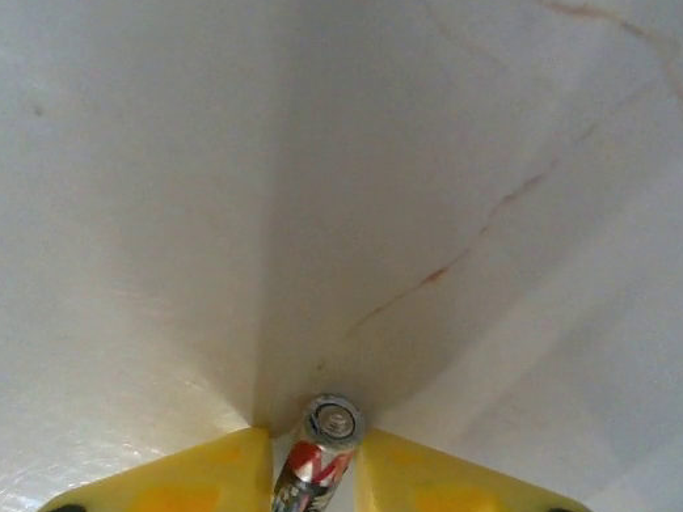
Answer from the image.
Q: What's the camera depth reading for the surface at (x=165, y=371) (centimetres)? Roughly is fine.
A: Approximately 8 centimetres
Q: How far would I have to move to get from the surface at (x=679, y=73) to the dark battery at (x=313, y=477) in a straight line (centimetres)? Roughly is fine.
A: Approximately 7 centimetres
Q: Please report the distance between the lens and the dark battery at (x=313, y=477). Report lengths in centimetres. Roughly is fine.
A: Approximately 8 centimetres
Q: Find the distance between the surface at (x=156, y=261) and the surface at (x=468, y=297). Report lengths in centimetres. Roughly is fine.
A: Approximately 4 centimetres
